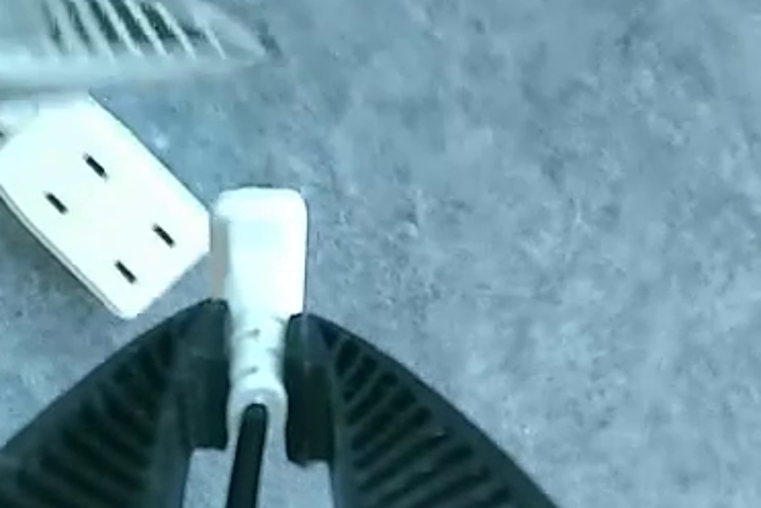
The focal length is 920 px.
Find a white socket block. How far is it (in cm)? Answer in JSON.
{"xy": [99, 203], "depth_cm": 20.6}
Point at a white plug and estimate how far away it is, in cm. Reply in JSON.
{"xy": [256, 250], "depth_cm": 13.2}
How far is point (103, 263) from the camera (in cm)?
20.6
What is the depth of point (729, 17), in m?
0.233
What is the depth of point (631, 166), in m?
0.232
